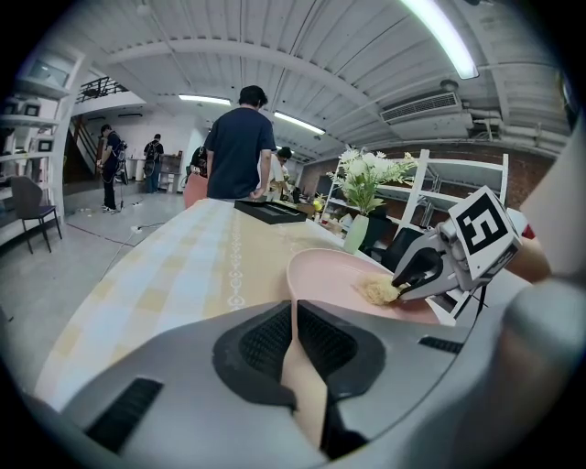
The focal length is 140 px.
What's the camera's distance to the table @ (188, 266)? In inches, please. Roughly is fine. 7 inches.
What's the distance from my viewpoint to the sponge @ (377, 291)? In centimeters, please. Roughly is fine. 19 centimeters.
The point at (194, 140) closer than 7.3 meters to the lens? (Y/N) Y.
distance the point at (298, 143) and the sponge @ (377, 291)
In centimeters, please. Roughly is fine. 543 centimeters.
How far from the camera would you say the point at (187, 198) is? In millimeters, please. 1399 millimeters.
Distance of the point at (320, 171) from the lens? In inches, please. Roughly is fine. 180 inches.
